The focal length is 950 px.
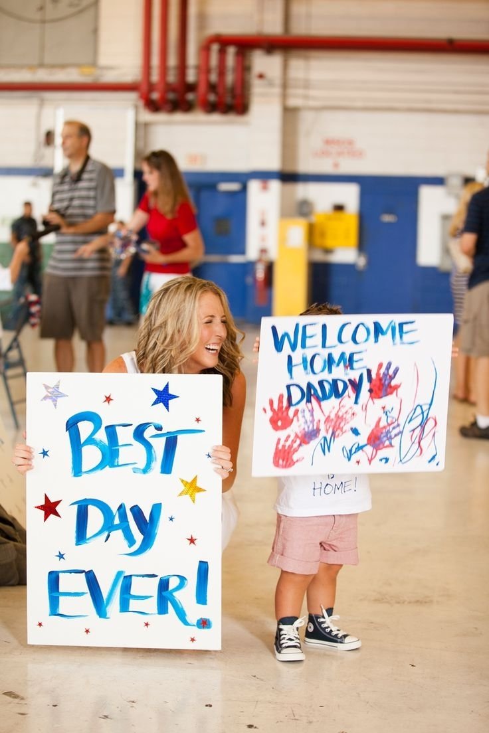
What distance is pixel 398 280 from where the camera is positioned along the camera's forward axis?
1214cm

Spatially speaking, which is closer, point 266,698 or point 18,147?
point 266,698

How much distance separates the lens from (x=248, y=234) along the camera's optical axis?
12.0 meters

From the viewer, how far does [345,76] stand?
11688 mm

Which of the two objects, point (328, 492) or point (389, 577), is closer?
point (328, 492)

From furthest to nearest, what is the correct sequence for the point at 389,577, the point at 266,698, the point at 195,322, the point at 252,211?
the point at 252,211 → the point at 389,577 → the point at 195,322 → the point at 266,698

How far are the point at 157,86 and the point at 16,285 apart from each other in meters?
6.08

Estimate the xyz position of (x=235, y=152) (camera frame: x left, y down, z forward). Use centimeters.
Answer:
(11, -268, 1191)

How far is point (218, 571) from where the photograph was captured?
2.19 m

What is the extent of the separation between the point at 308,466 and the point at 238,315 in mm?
10211

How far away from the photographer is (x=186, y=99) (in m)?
11.6

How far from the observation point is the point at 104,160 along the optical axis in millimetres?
11977

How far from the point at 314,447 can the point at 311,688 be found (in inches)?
21.0

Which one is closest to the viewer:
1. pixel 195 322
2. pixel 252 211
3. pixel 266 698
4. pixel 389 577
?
pixel 266 698

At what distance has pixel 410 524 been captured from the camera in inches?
136

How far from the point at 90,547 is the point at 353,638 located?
26.6 inches

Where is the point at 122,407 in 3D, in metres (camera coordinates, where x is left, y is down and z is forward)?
(0.28, 0.10, 2.20)

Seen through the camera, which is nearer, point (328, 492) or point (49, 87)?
point (328, 492)

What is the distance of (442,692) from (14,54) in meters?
11.4

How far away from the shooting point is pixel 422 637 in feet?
7.86

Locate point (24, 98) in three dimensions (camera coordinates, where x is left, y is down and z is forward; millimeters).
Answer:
(2789, -3405, 12094)

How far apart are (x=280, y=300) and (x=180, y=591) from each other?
971 cm

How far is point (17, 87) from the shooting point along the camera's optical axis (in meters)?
12.0
